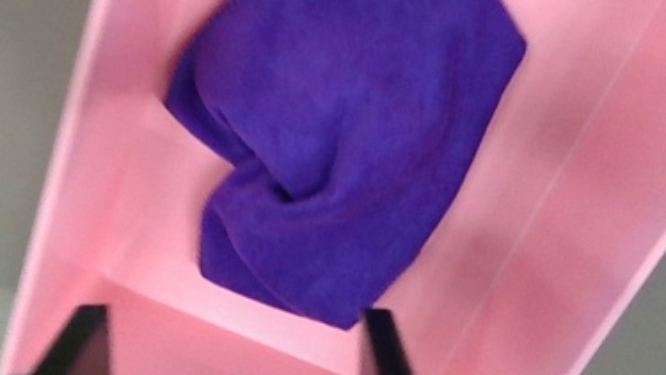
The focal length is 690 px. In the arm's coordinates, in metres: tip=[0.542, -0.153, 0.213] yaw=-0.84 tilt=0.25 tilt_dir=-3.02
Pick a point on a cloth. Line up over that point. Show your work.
Cloth: pixel (345, 79)
Spot straight below the gripper: (314, 91)
Offset right in the image ≈ 0.015 m
Offset up in the image ≈ 0.006 m
Image right, in the arm's axes = (cos(yaw), sin(yaw)) = (cos(-0.84), sin(-0.84)) = (0.667, -0.745)
Image up, in the arm's axes = (-sin(yaw), cos(yaw)) = (0.745, 0.667)
Move = offset right · image right + offset up · image up = 0.015 · (0.667, -0.745) + 0.006 · (0.745, 0.667) = (0.014, -0.007) m
Goal = tip + move = (0.542, -0.153) + (0.014, -0.007) = (0.556, -0.160) m
Length of the move = √(0.014² + (-0.007)²) = 0.016 m
Lined up before the move (within 0.02 m)? 0.016 < 0.02, so yes
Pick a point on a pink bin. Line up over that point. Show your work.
Pink bin: pixel (665, 25)
Spot straight below the gripper: (314, 91)
Offset right in the image ≈ 0.164 m
Offset up in the image ≈ 0.034 m
Image right, in the arm's axes = (cos(yaw), sin(yaw)) = (cos(-0.84), sin(-0.84)) = (0.667, -0.745)
Image up, in the arm's axes = (-sin(yaw), cos(yaw)) = (0.745, 0.667)
Move = offset right · image right + offset up · image up = 0.164 · (0.667, -0.745) + 0.034 · (0.745, 0.667) = (0.135, -0.100) m
Goal = tip + move = (0.542, -0.153) + (0.135, -0.100) = (0.677, -0.253) m
Length of the move = √(0.135² + (-0.100)²) = 0.168 m
Lined up before the move (within 0.02 m)? 0.168 ≥ 0.02, so no
